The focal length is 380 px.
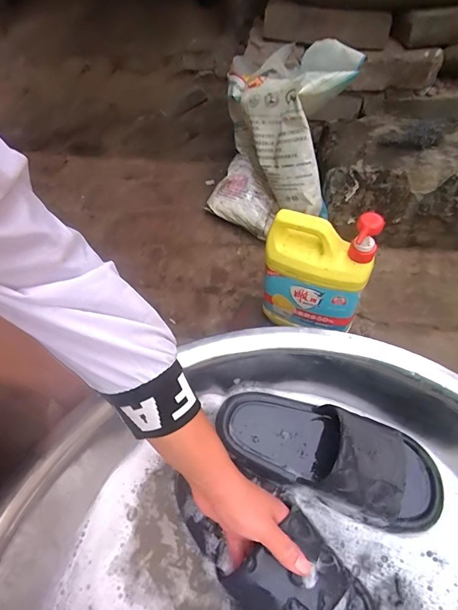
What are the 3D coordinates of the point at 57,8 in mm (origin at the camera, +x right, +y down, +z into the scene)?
(-729, -1261, 1596)

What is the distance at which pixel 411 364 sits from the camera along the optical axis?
42.5cm

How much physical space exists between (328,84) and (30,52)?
48.07 inches

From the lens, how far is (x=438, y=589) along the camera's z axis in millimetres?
383

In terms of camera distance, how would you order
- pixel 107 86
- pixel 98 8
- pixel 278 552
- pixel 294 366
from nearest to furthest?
pixel 278 552, pixel 294 366, pixel 107 86, pixel 98 8

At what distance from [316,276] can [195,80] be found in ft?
3.220

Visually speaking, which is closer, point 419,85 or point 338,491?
point 338,491

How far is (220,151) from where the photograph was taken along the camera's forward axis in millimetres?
970

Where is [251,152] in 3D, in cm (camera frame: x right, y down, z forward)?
(4.9, -33.8, 83.2)

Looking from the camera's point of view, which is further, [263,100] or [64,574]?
[263,100]

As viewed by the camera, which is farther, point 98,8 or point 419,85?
point 98,8

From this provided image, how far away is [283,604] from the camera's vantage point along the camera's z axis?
363mm

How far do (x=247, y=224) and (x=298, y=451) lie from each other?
1.536 feet

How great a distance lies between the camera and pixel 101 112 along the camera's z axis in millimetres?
1182

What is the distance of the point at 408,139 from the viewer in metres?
0.655

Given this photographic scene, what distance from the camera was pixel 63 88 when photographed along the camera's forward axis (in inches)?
47.54

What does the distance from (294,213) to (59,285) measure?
0.331 meters

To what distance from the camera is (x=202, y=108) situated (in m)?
1.123

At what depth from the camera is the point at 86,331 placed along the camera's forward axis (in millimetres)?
284

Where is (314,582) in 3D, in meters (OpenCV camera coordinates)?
(0.083, 0.268, 0.361)

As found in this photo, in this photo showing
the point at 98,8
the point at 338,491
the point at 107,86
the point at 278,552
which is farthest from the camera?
the point at 98,8

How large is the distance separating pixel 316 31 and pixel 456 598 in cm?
84.5

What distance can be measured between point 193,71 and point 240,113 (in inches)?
24.53
